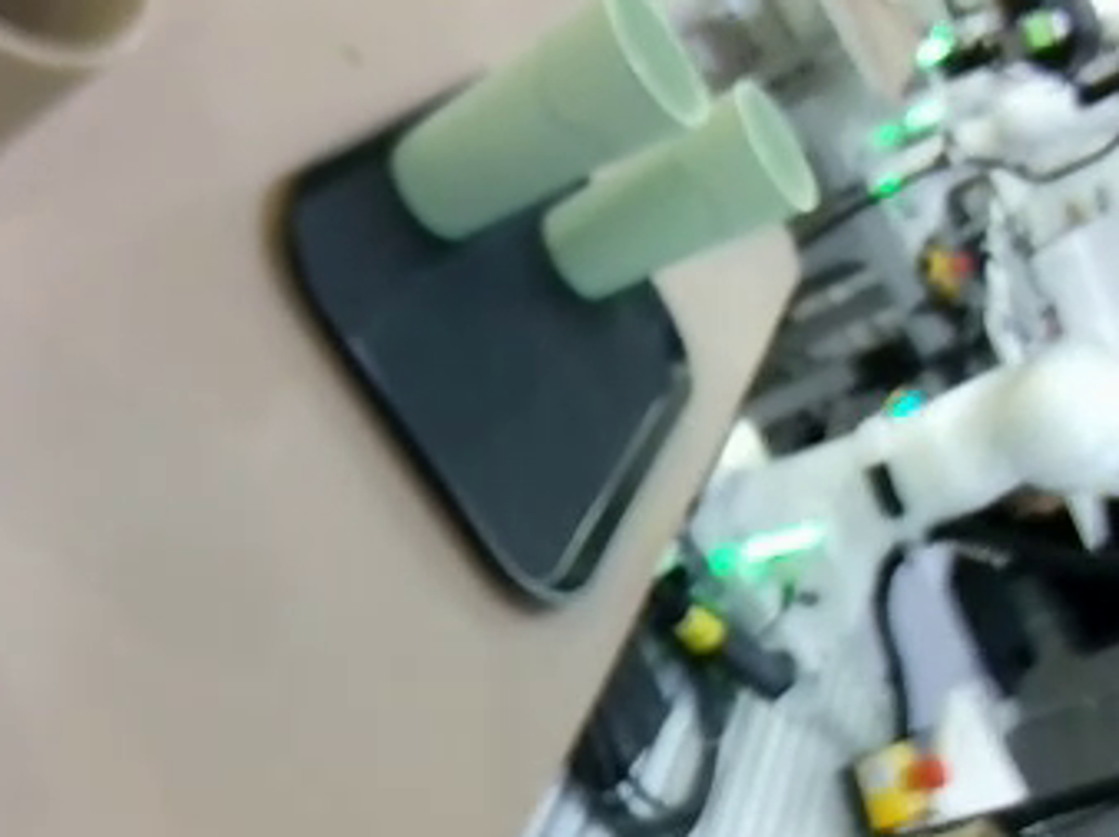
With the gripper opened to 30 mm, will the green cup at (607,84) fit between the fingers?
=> no
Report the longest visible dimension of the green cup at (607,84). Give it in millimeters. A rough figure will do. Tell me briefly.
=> About 176 mm, I think.
